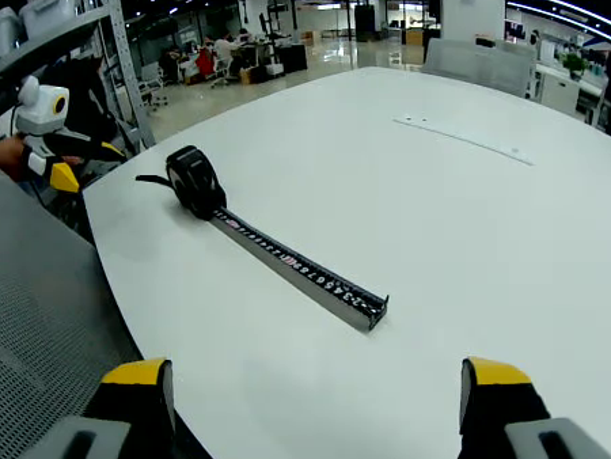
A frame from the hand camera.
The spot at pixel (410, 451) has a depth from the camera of 13.9 cm.
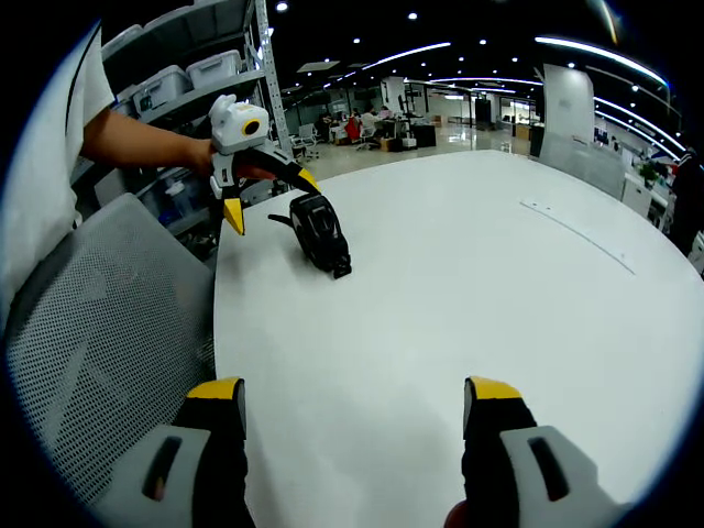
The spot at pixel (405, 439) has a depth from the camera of 12.8 cm.
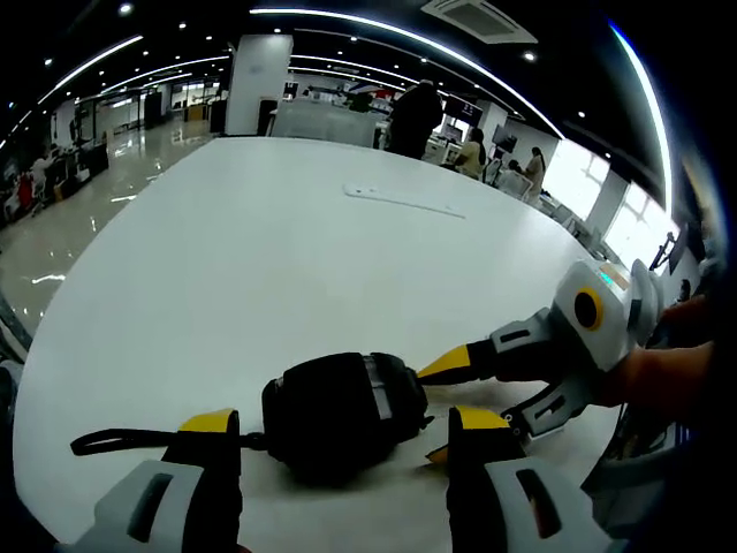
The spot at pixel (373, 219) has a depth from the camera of 39.2 cm.
